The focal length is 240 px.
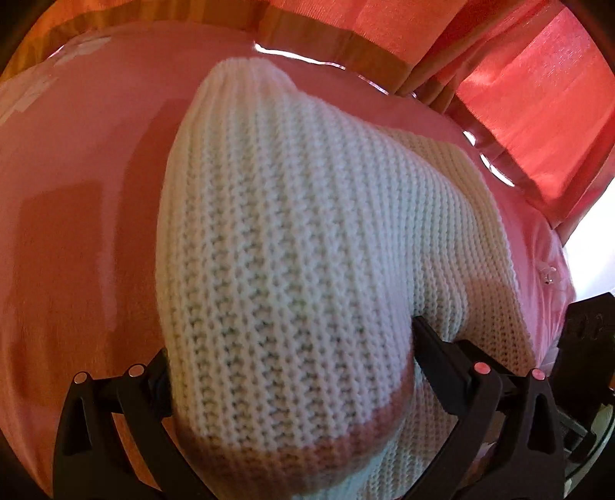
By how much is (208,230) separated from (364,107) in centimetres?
30.0

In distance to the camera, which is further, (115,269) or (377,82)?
(377,82)

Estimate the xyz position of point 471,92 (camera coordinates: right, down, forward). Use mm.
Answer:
(393, -370, 361)

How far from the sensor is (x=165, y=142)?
0.473 ft

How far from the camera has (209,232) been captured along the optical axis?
72 mm

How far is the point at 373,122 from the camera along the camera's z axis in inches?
10.55

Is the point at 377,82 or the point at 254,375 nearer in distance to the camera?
the point at 254,375

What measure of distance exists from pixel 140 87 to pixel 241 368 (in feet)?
0.884

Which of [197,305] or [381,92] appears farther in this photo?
[381,92]

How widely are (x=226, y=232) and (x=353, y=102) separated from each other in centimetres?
29.1

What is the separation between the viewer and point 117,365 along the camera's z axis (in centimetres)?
8.5

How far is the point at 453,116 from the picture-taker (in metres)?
0.444

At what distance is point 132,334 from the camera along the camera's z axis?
94 mm

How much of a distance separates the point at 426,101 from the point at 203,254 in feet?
1.842

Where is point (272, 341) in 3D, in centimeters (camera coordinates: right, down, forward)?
(-1.0, 2.7, 6.5)

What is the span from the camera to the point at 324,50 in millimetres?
278

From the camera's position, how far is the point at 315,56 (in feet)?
0.940

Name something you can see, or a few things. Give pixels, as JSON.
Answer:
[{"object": "folded white knitted sweater", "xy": [308, 250]}, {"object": "pink bedspread", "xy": [77, 231]}]
